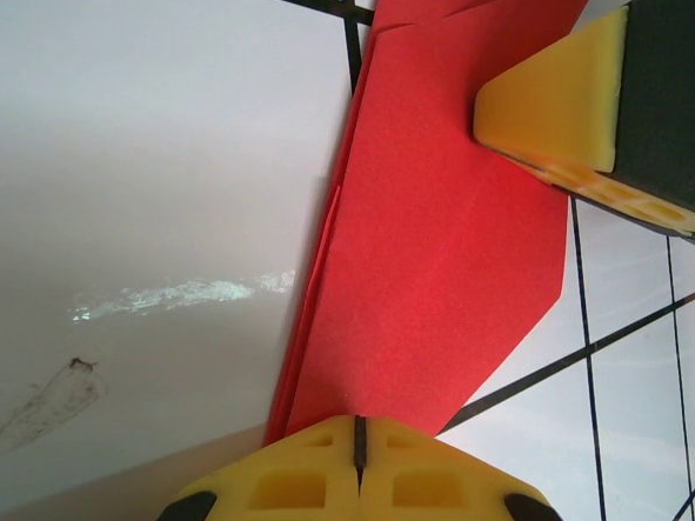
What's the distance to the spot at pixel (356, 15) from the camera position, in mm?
About 107 millimeters.
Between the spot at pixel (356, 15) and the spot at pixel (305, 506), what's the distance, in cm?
About 10 centimeters.
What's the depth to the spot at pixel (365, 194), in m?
About 0.10 meters.
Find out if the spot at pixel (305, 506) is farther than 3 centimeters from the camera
Yep.
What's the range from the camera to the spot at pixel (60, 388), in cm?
About 7 centimeters.
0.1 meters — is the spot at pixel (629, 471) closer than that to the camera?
Nope.
